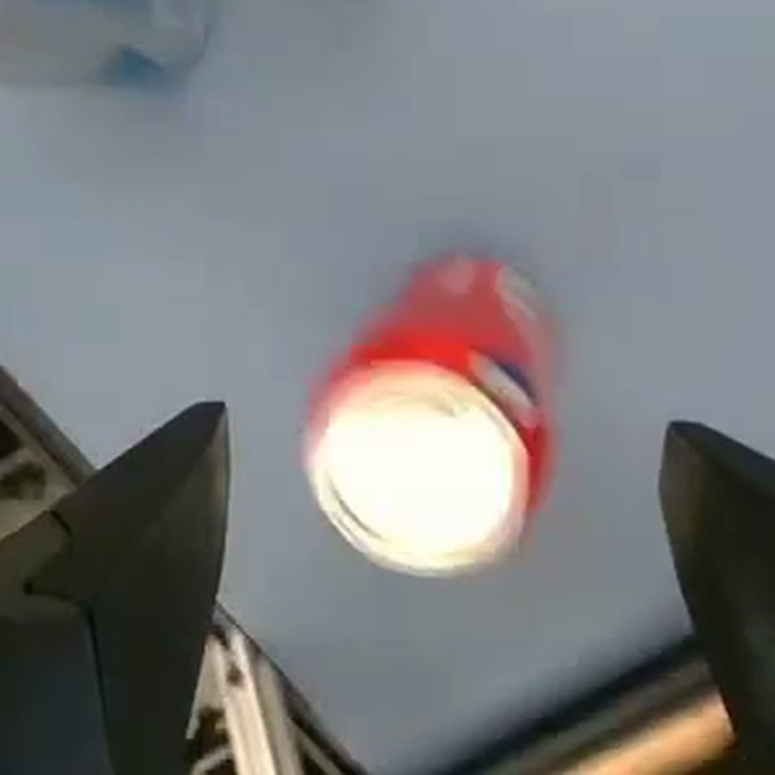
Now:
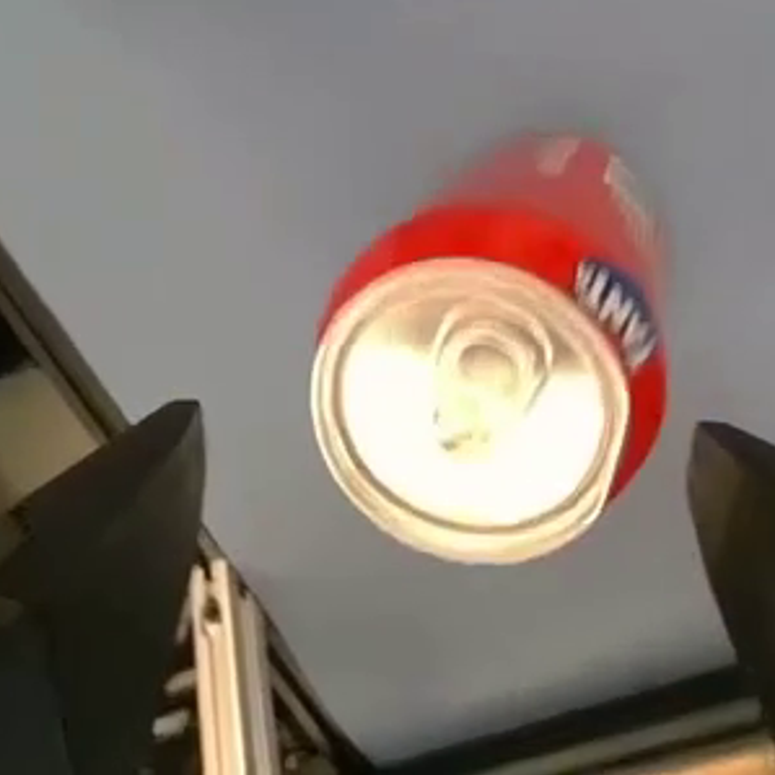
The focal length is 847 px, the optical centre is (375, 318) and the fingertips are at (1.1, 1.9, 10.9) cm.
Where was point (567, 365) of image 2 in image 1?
[481, 435]
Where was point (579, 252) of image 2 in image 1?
[480, 354]
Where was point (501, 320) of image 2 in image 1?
[431, 408]
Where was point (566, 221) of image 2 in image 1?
[470, 328]
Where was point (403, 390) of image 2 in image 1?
[370, 458]
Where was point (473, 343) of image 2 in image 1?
[413, 425]
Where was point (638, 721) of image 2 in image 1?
[599, 709]
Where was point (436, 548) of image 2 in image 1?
[407, 567]
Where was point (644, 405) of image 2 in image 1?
[538, 455]
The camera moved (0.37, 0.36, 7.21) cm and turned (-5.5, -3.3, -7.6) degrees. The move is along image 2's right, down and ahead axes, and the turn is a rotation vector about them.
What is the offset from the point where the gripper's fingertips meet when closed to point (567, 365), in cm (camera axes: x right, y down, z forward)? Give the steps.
In image 1: (481, 435)
Lens distortion: small
With the camera's turn undone = (481, 435) rotated by (5.5, 3.3, 7.6) degrees = (519, 370)
Parallax in x = 519 − 567 = -48 px
Pixels from centre = 519 − 375 = 144 px
Depth = (focal length × move right − pixels from centre × move ahead) / parallax = (847 × 0.37 − 144 × 7.21) / (-48) = (313.39 − 1038.24) / (-48) = -724.85 / (-48) = 15.1 cm
Right of the camera = (x − centre x) × depth / focal length = (567 − 375) × 15.1 / 847 = 3.4 cm
Down from the camera = (y − centre y) × depth / focal length = (365 − 318) × 15.1 / 847 = 0.8 cm
From the fingertips = (right, down, depth) − fingertips = (3.4, 0.8, 15.1) − (1.1, 1.9, 10.9) = (2.3, -1.1, 4.2) cm
Between the fingers? no
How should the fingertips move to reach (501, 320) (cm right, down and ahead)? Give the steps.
In image 1: (431, 408)
Lens distortion: small
With the camera's turn undone = (431, 408) rotated by (5.5, 3.3, 7.6) degrees = (473, 337)
Parallax in x = 473 − 501 = -28 px
Pixels from centre = 473 − 375 = 98 px
Depth = (focal length × move right − pixels from centre × move ahead) / parallax = (847 × 0.37 − 98 × 7.21) / (-28) = (313.39 − 706.58) / (-28) = -393.19 / (-28) = 14.0 cm
Right of the camera = (x − centre x) × depth / focal length = (501 − 375) × 14.0 / 847 = 2.1 cm
Down from the camera = (y − centre y) × depth / focal length = (320 − 318) × 14.0 / 847 = 0.0 cm
From the fingertips = (right, down, depth) − fingertips = (2.1, 0.0, 14.0) − (1.1, 1.9, 10.9) = (1.0, -1.9, 3.1) cm
Between the fingers? no
